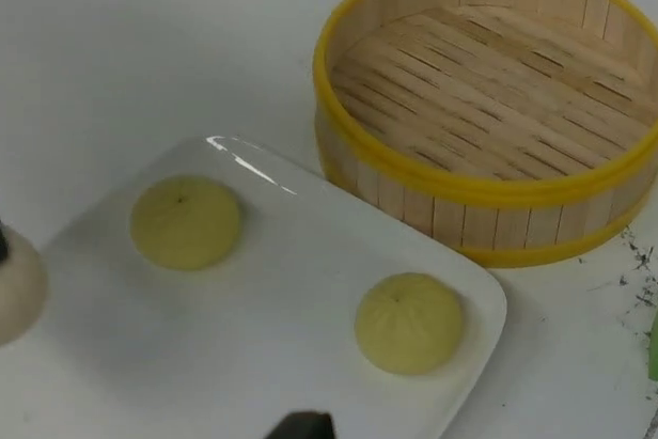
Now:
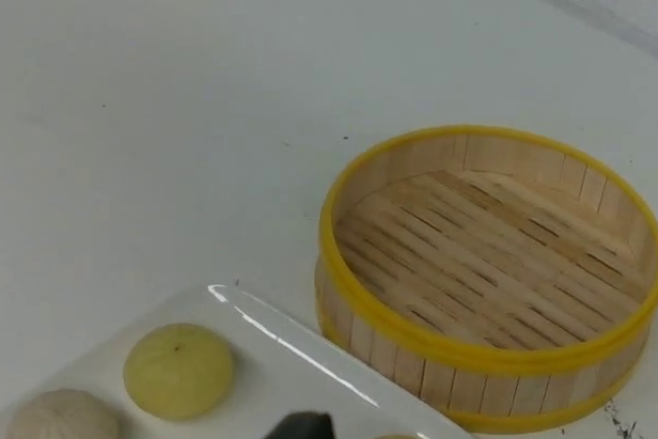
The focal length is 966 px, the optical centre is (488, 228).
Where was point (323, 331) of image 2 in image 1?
[328, 176]
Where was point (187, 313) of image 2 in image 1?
[188, 164]
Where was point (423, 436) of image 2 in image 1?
[436, 273]
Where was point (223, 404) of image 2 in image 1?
[233, 255]
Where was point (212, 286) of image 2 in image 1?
[210, 138]
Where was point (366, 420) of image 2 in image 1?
[378, 261]
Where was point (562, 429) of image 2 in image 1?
[578, 258]
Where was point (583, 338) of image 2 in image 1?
[594, 165]
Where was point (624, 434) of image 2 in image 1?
[642, 258]
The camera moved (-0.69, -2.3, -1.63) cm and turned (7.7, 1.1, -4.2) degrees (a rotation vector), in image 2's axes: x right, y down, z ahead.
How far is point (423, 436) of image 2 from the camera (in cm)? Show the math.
Same point in image 1: (436, 273)
Lens distortion: small
Corrected for the turn = (436, 273) rotated by (-7.7, -1.1, 4.2) degrees = (408, 400)
Parallax in y = 400 − 436 = -36 px
Pixels from centre = 400 − 228 = 172 px
Depth = (focal length × move down − pixels from centre × move ahead) ÷ parallax = (966 × (-2.3) − 172 × (-1.63)) ÷ (-36) = (-2221.8 − (-280.36)) ÷ (-36) = -1941.44 ÷ (-36) = 53.9 cm
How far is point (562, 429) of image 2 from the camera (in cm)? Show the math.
Same point in image 1: (578, 258)
Lens distortion: small
Corrected for the turn = (578, 258) rotated by (-7.7, -1.1, 4.2) degrees = (553, 395)
Parallax in y = 395 − 429 = -34 px
Pixels from centre = 395 − 228 = 167 px
Depth = (focal length × move down − pixels from centre × move ahead) ÷ parallax = (966 × (-2.3) − 167 × (-1.63)) ÷ (-34) = (-2221.8 − (-272.21)) ÷ (-34) = -1949.59 ÷ (-34) = 57.3 cm
